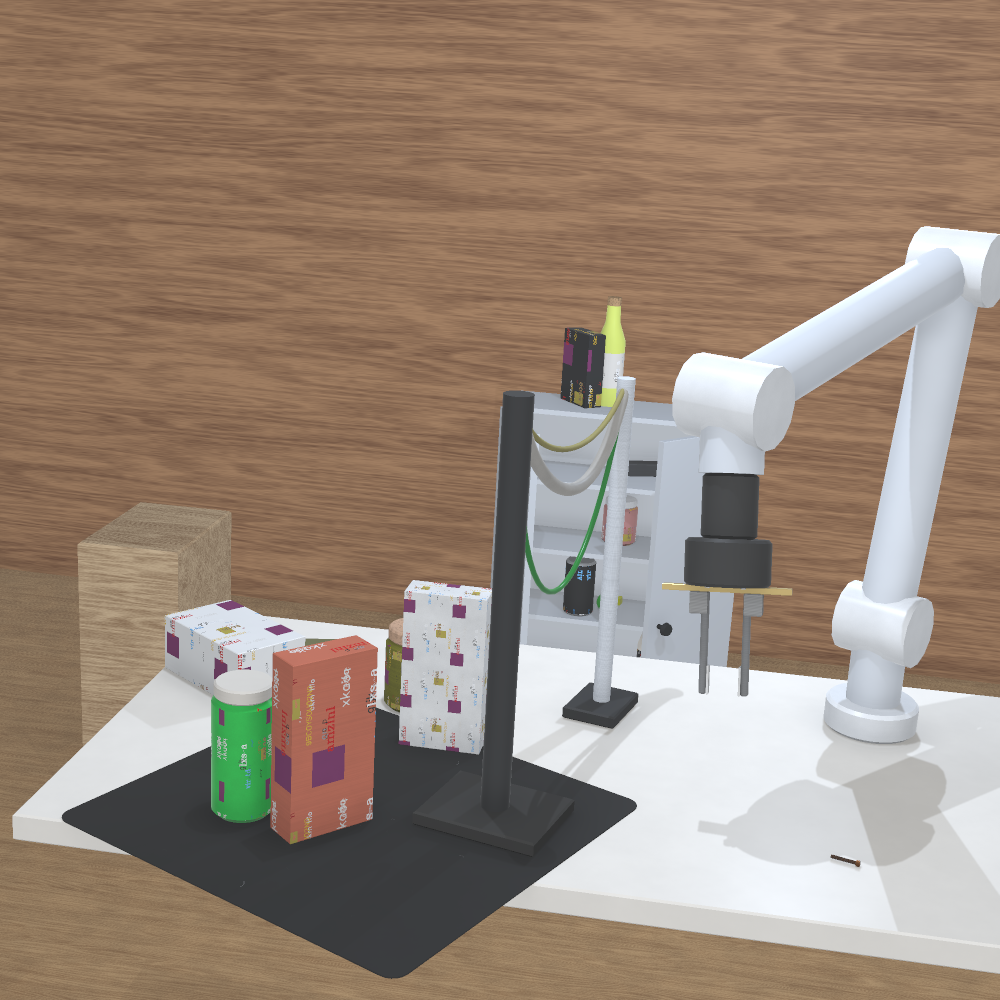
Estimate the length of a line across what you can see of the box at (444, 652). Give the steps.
Actual span ~ 18.5 cm
Opposite edges: (439, 749), (448, 584)
Span in the image = sqrt((448 - 439)**2 + (749 - 584)**2) = 165 px
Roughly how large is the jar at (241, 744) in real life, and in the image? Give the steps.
Actual span ~ 14.7 cm
Opposite edges: (241, 670), (241, 822)
Span in the image = 822 - 670 = 152 px
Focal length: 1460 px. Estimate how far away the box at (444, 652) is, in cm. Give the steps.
Distance from the camera = focal length * actual span / span in the image = 1460 * 18.5 / 165 = 163.7 cm
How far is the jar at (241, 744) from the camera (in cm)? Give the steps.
Distance from the camera = focal length * actual span / span in the image = 1460 * 14.7 / 152 = 141.2 cm
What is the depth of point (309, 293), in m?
3.855
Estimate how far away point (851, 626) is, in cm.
167.1
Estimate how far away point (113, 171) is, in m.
3.865
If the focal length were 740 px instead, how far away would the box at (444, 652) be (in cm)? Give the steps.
Distance from the camera = focal length * actual span / span in the image = 740 * 18.5 / 165 = 83.0 cm
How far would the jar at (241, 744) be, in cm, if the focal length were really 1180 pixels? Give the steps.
Distance from the camera = focal length * actual span / span in the image = 1180 * 14.7 / 152 = 114.1 cm
